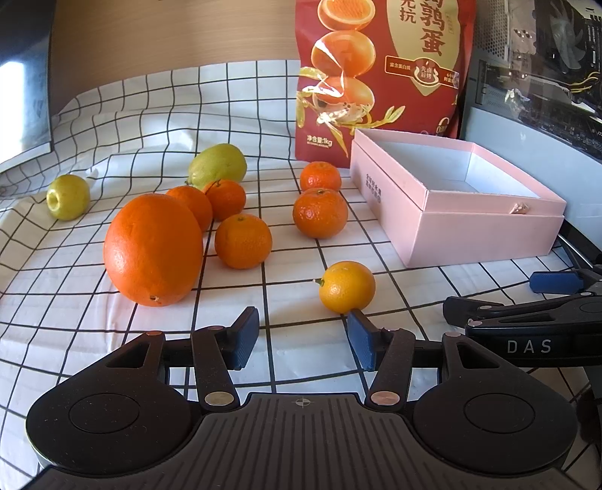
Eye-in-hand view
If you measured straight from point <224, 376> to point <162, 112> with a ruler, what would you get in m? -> 0.421 m or so.
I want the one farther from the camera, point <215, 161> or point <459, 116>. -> Point <459, 116>, I'd say.
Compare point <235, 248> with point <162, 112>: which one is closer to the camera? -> Closer: point <235, 248>
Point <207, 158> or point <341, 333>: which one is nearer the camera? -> Point <341, 333>, it seems.
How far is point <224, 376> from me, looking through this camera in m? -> Roughly 0.070 m from the viewpoint.
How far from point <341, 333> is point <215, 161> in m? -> About 0.221 m, straight-line.
